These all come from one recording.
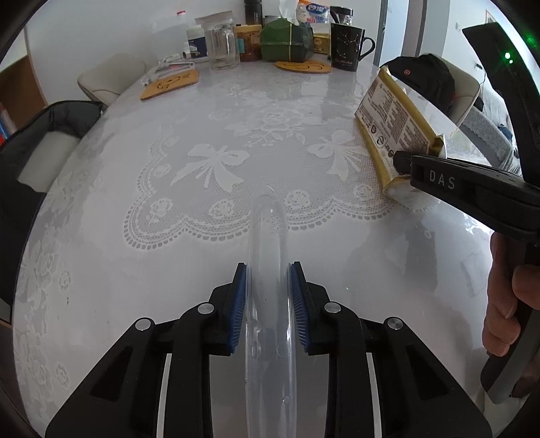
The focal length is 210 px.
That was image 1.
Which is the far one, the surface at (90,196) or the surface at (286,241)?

the surface at (90,196)

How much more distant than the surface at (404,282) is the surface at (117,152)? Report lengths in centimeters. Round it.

10 cm

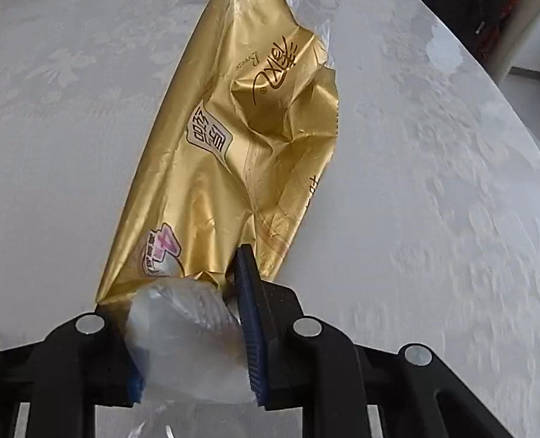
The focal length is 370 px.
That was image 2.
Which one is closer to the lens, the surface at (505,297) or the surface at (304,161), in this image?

the surface at (304,161)

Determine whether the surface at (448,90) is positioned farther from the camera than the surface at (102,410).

yes

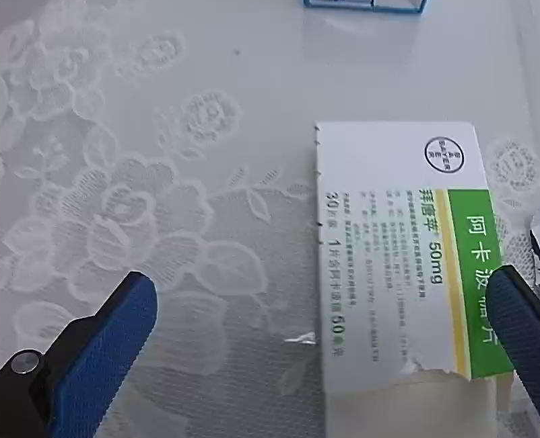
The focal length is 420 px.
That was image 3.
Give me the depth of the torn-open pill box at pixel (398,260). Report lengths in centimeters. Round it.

12 cm

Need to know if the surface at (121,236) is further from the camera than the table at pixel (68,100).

no

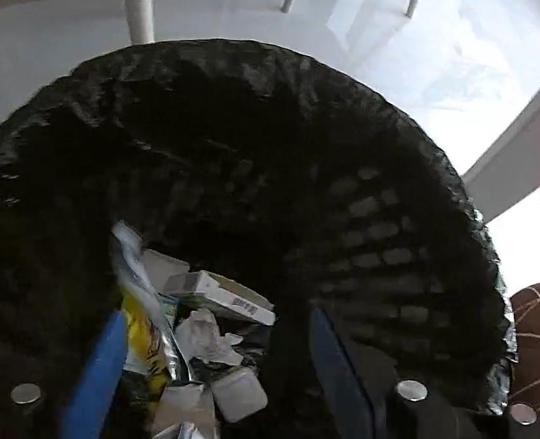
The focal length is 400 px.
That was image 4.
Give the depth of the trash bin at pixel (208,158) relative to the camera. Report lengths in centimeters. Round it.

24 cm

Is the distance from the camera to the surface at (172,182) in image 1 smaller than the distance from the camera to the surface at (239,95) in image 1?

yes

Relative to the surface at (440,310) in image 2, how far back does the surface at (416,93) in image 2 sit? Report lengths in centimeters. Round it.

12 cm

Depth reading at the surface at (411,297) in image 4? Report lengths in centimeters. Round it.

23 cm

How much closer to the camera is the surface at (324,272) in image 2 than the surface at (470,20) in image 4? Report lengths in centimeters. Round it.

96 cm

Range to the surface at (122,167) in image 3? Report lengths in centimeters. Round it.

17 cm

